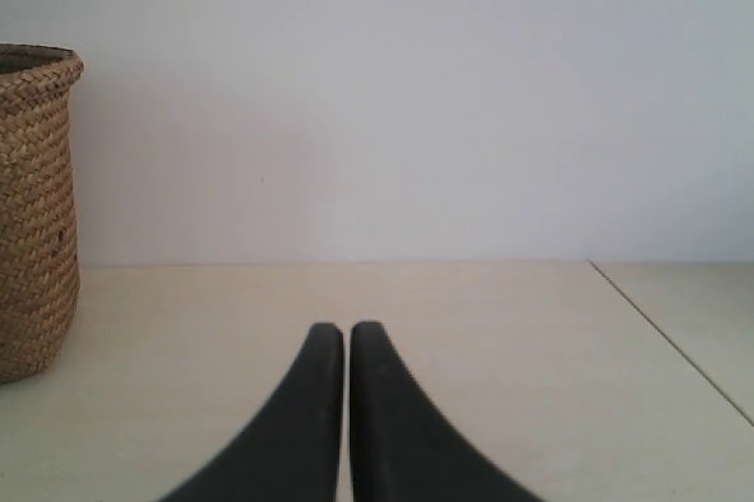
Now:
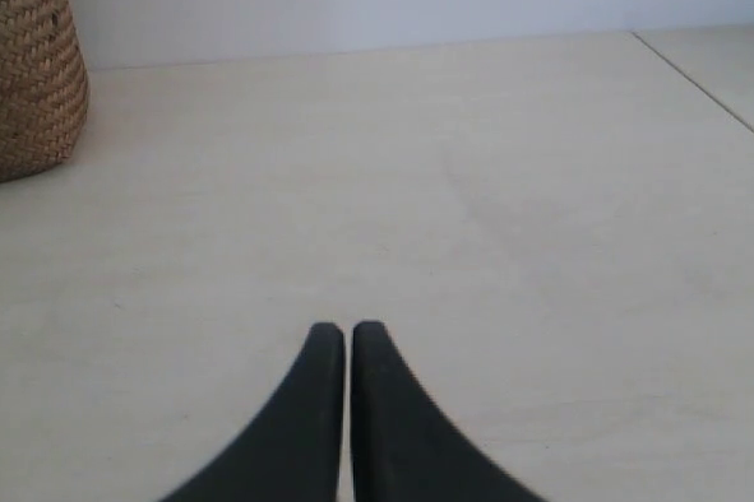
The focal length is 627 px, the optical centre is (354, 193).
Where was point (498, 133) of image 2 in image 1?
[468, 359]
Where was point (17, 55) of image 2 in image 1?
[20, 271]
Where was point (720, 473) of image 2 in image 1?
out of view
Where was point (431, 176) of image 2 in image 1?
hidden
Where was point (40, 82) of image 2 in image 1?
[36, 294]
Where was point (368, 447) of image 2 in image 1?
on the gripper
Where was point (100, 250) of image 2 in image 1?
[67, 474]
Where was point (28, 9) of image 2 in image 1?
[39, 229]
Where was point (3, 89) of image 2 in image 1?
[0, 302]
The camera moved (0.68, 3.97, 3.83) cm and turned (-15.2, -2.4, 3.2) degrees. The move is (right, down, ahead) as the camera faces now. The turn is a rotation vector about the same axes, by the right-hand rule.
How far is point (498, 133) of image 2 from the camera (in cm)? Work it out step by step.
In image 1: (468, 359)
Lens distortion: small
Without the rotation = (468, 359) rotated by (15.2, 2.4, -3.2) degrees = (496, 183)
Disparity in y = 183 − 133 = 50 px
Pixels from centre = 183 − 193 = -10 px
Depth = (focal length × move down − pixels from centre × move ahead) / disparity = (627 × 3.97 − (-10) × 3.83) / 50 = (2489.19 − (-38.3)) / 50 = 2527.49 / 50 = 50.5 cm
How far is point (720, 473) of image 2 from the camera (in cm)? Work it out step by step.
In image 1: out of view, so can't triangulate
Depth ≈ 27.3 cm
